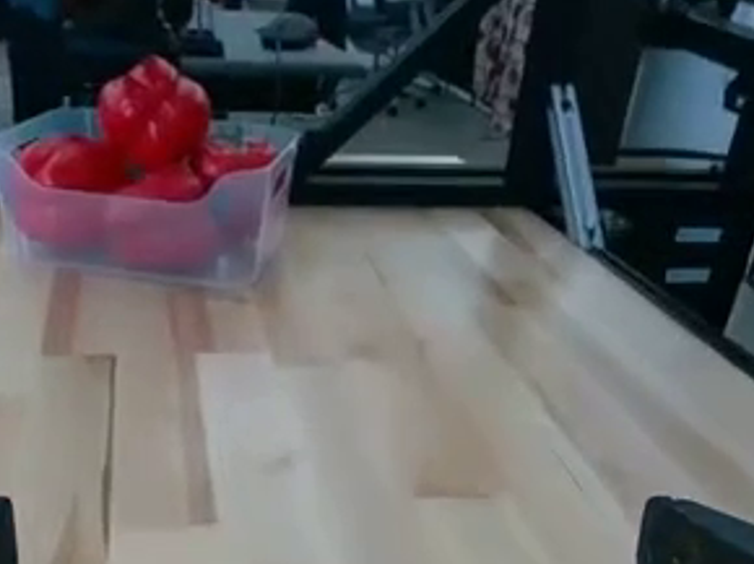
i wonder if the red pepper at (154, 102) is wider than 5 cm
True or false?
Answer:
true
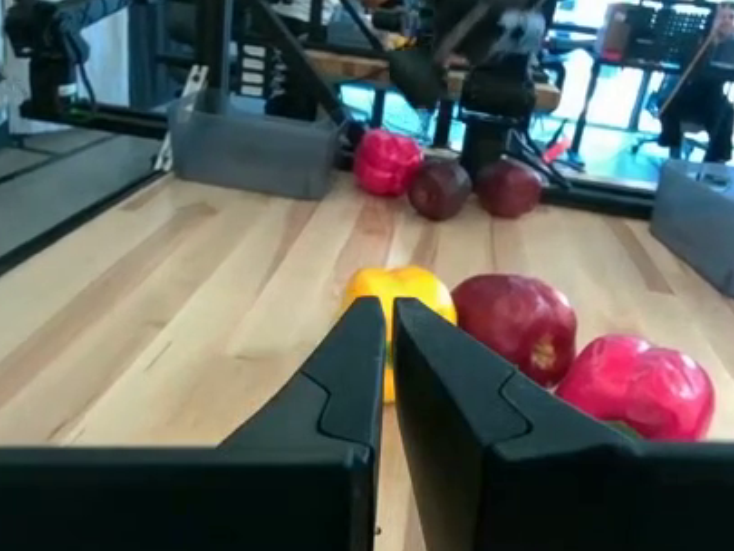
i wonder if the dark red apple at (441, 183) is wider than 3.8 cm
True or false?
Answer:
true
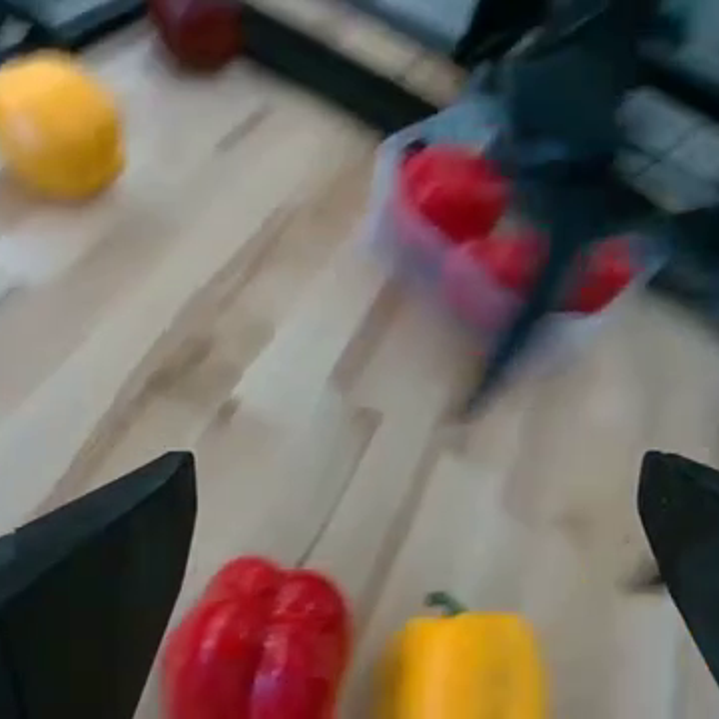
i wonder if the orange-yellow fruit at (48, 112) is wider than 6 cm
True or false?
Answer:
true
